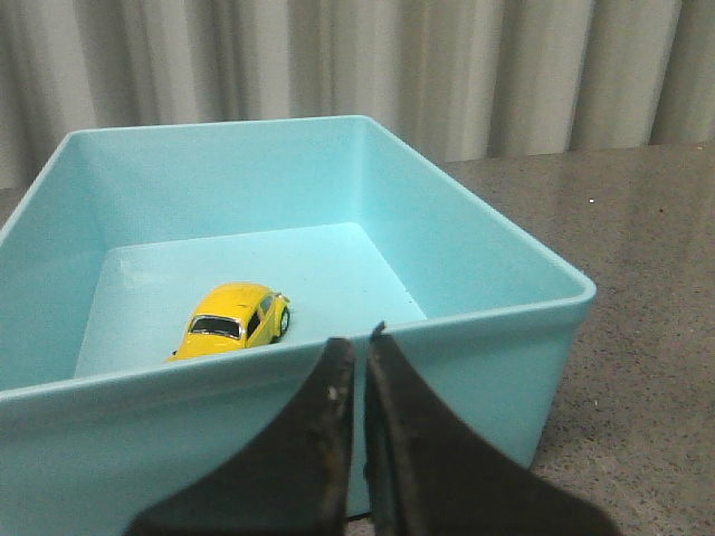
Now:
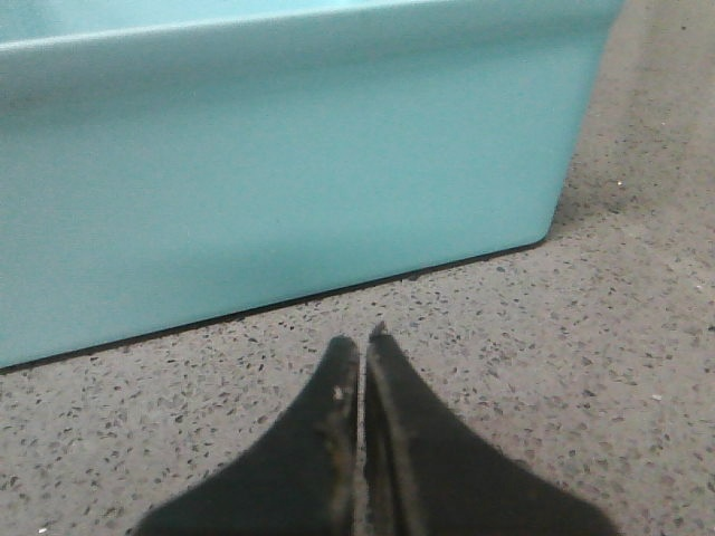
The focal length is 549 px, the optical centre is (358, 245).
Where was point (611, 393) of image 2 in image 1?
out of view
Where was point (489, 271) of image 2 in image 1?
hidden
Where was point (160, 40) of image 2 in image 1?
[223, 364]
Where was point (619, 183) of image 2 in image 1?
[595, 403]
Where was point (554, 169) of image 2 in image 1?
[534, 423]
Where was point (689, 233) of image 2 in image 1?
[654, 470]
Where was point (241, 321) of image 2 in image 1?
out of view
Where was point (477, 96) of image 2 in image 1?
[469, 380]
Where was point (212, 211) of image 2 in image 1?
hidden
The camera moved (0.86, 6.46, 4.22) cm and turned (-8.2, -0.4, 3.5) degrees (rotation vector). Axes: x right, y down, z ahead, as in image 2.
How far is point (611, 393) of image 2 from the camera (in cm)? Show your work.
Match in image 1: out of view, so can't triangulate
Estimated depth ~ 16.8 cm
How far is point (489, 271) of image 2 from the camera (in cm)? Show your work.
Match in image 1: hidden, so can't triangulate
Estimated depth ~ 21.6 cm
